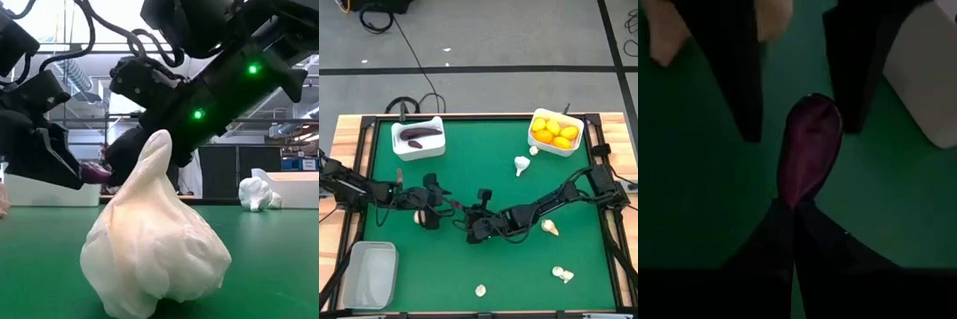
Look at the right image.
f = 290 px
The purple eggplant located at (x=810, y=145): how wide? ~0.9 inches
